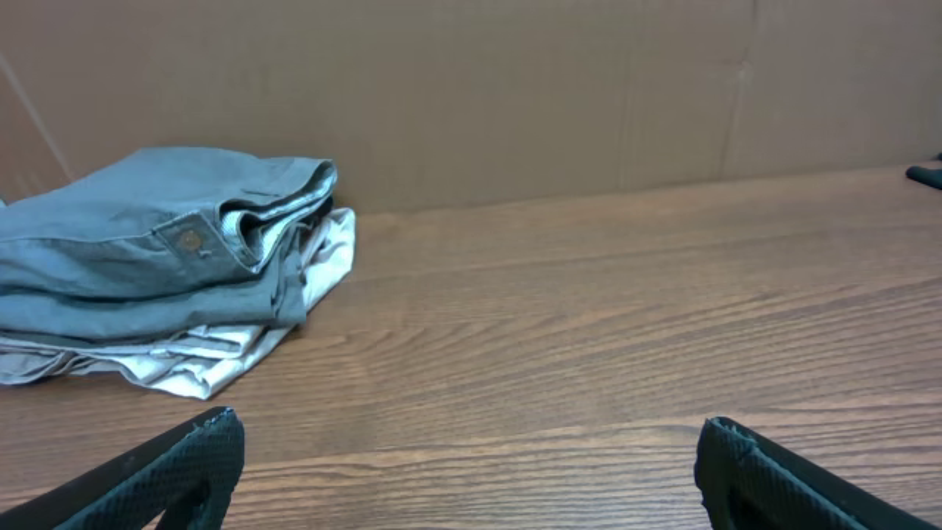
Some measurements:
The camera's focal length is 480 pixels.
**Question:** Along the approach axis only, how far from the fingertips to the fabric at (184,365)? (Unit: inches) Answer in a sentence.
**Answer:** Projected onto the approach axis, the distance from the fingertips to the fabric at (184,365) comes to 8.5 inches.

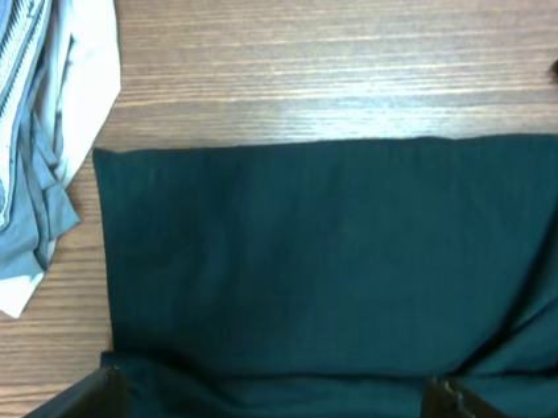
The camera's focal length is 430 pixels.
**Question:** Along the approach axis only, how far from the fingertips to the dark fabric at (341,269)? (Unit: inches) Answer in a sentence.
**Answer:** Projected onto the approach axis, the distance from the fingertips to the dark fabric at (341,269) comes to 8.4 inches.

